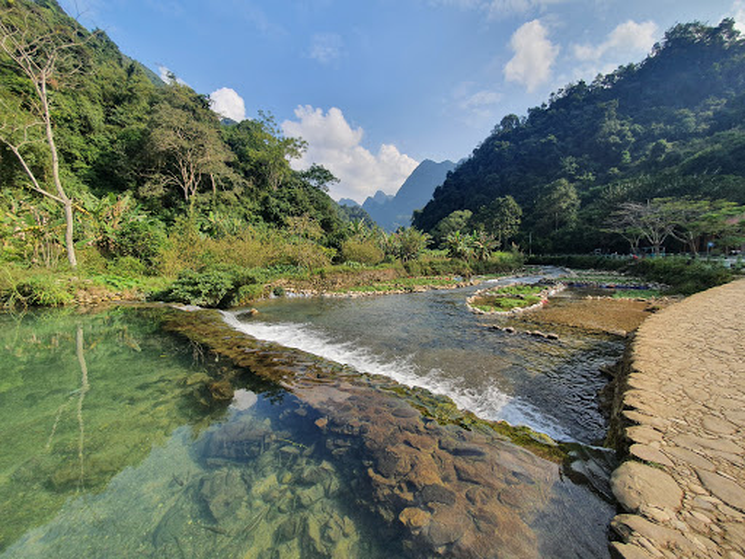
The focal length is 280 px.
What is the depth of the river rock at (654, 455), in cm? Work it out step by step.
Endpoints: (629, 452), (673, 464)
Physical size ≈ 38.1 cm
Size in the image = √((673 − 629)² + (464 − 452)²) = 46 px
Depth = focal length × physical size / size in the image = 280 × 38.1 / 46 = 231.9 cm
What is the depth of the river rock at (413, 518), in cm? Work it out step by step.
Endpoints: (398, 518), (431, 518)
Physical size ≈ 23.9 cm
Size in the image = 431 − 398 = 33 px
Depth = focal length × physical size / size in the image = 280 × 23.9 / 33 = 202.8 cm
